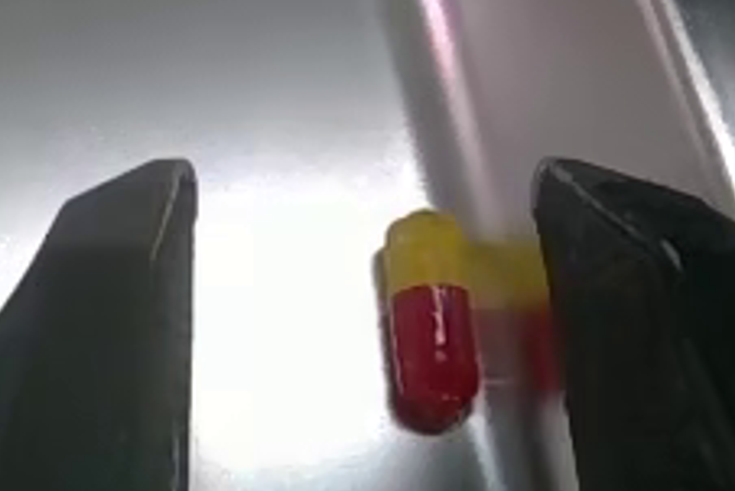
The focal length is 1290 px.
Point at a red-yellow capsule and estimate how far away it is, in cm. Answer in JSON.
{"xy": [430, 330], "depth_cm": 11.4}
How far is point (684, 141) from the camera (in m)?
0.109
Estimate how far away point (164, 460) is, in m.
0.072
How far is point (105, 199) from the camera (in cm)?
9.1
